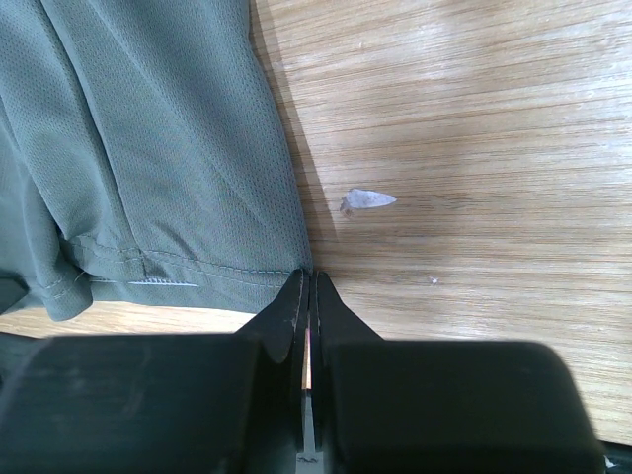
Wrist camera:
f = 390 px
### Point to a small pale scrap, then give the depth in centimetres.
(367, 201), 12.8 cm

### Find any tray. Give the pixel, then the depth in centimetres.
I'd need a view that shows the tray, and this one doesn't.

